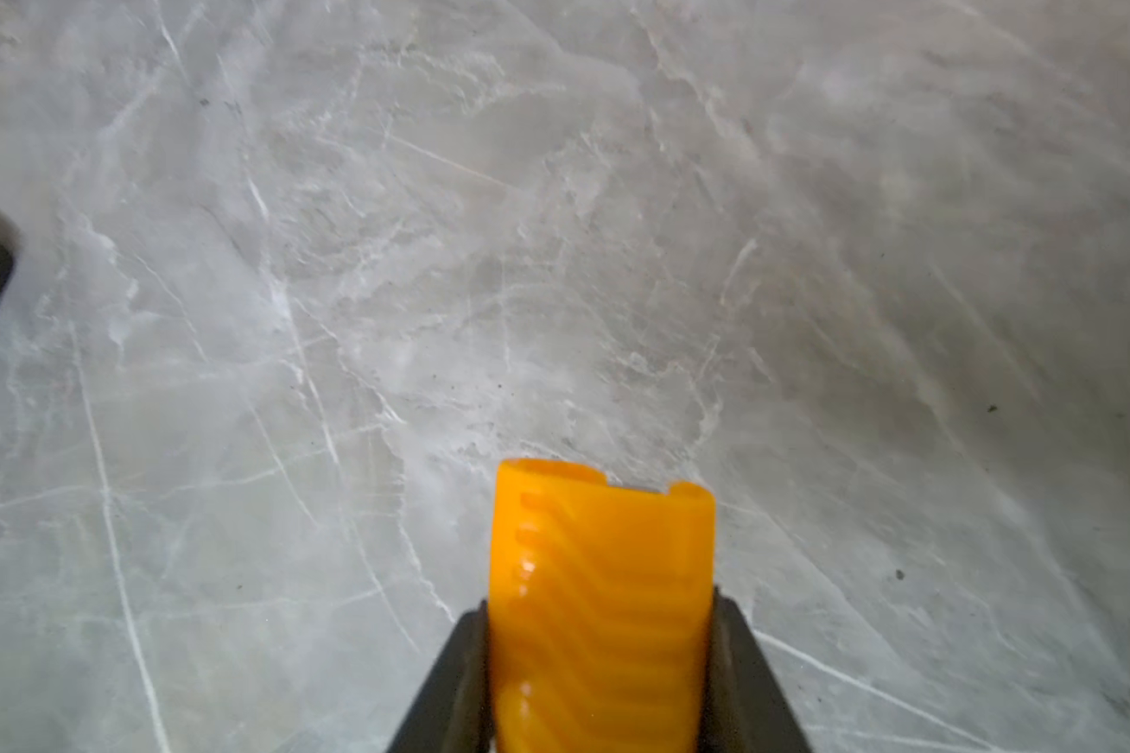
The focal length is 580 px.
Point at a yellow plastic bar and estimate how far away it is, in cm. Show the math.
Location: (600, 559)
Endpoints: (489, 643), (705, 654)
Size in pixels = sqrt((705 - 489)^2 + (654 - 643)^2) = 216 px
True size ≈ 3.0 cm
Distance = focal length * true size / size in pixels = 580 * 3.0 / 216 = 8.1 cm
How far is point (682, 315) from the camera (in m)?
0.222
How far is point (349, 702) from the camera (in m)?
0.204
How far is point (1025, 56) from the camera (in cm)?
23.0
